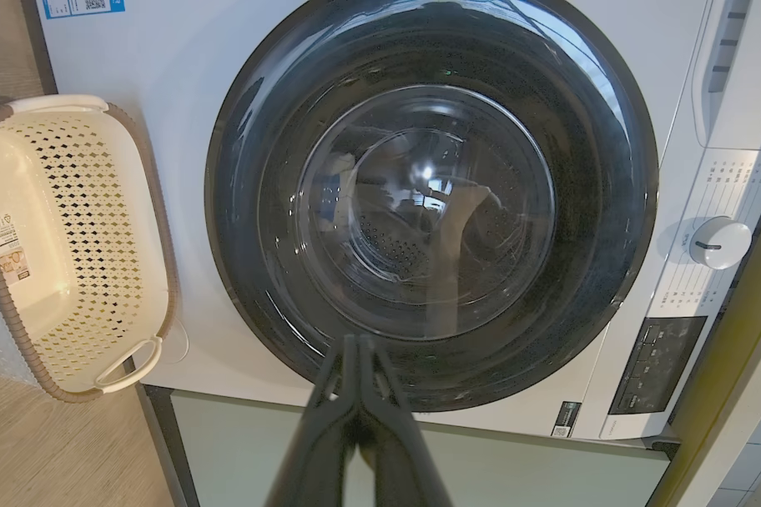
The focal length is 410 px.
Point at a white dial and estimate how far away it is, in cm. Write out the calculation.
Pixel: (721, 240)
Opposite edges: (695, 232), (745, 253)
Apparent size = √((745 - 695)² + (253 - 232)²) = 54 px
Physical size ≈ 5.6 cm
Distance = focal length × physical size / apparent size = 410 × 5.6 / 54 = 42.5 cm
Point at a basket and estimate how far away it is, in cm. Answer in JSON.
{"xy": [20, 188], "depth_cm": 46.5}
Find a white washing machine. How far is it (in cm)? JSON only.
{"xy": [469, 172], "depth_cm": 44.5}
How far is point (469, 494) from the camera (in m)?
0.623
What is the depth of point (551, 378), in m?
0.507
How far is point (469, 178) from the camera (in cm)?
44.8
